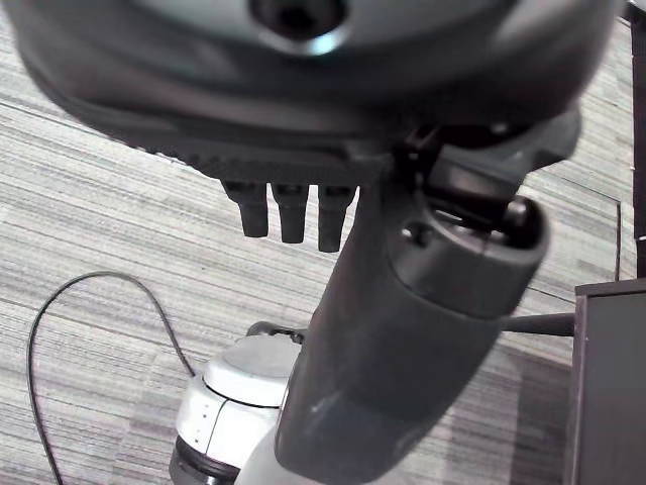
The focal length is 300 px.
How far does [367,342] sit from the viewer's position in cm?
7.0

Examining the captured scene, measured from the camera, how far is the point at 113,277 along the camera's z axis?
0.551 meters

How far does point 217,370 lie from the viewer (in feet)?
0.818

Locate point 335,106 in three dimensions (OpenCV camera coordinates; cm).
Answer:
(0.2, -2.3, 4.9)

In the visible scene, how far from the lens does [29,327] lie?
20.15 inches

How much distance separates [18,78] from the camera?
56.2 cm

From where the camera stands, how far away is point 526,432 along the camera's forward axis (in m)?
0.672

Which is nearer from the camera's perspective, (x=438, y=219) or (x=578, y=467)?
(x=438, y=219)

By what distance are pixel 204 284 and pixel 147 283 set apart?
98 millimetres

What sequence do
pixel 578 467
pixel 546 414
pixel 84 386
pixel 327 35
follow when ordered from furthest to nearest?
pixel 546 414
pixel 84 386
pixel 578 467
pixel 327 35

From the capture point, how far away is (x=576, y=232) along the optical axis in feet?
2.514

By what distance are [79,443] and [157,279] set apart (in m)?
0.293

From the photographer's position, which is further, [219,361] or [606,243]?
[606,243]

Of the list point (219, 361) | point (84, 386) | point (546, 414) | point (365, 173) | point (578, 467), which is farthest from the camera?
point (546, 414)

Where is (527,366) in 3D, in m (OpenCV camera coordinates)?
(0.458, 0.255, 0.692)

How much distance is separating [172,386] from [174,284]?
18.3 centimetres

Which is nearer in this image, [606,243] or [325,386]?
[325,386]

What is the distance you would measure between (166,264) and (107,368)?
200 mm

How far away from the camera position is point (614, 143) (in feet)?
2.721

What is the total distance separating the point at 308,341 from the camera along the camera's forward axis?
0.311 ft

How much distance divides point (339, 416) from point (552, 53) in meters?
0.087

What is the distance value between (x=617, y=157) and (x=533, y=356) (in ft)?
1.982

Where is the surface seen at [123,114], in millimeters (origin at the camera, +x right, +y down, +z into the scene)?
(-35, -24, 52)
